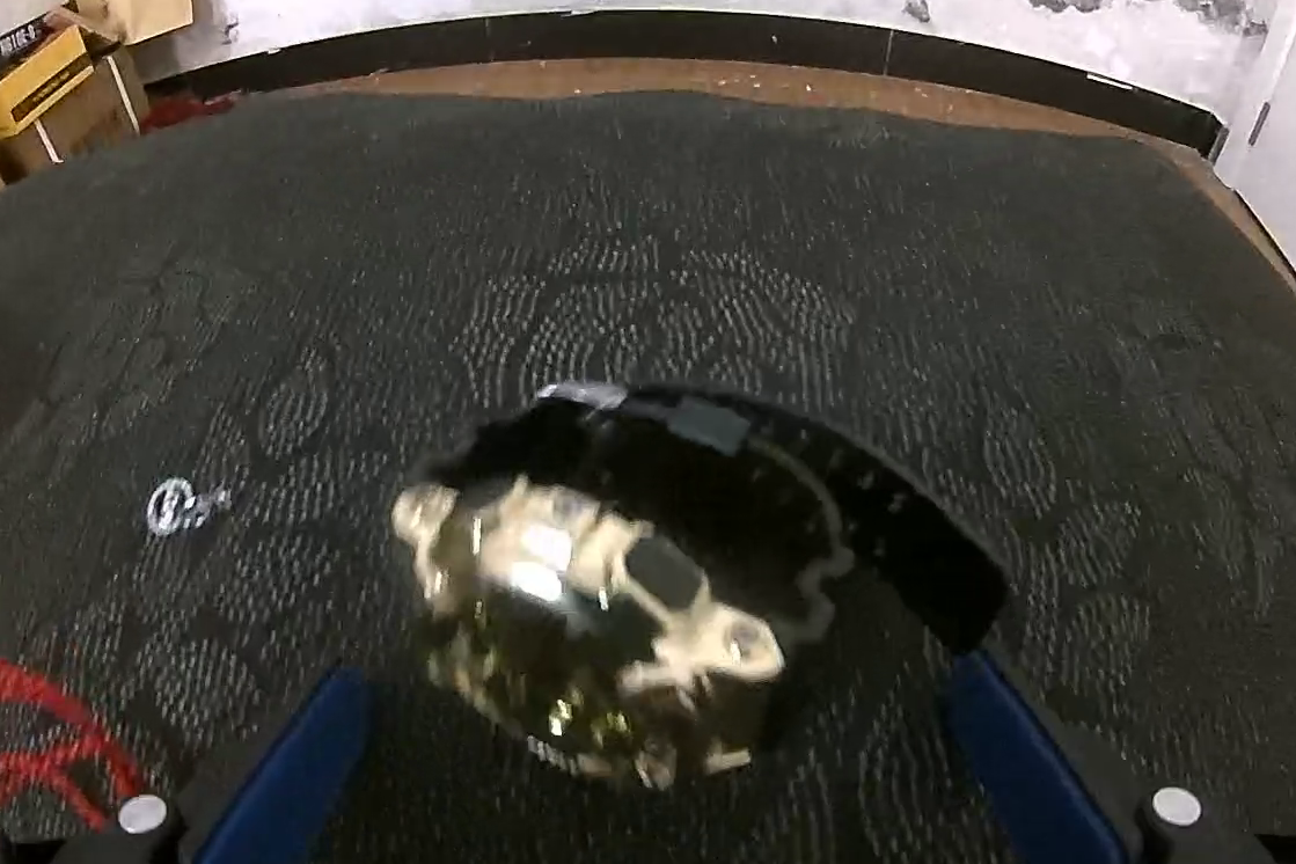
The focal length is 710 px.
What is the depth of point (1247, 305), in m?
0.17
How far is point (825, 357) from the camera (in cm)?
14.7
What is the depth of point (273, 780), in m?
0.07
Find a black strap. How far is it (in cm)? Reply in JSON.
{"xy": [595, 620], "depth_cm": 8.3}
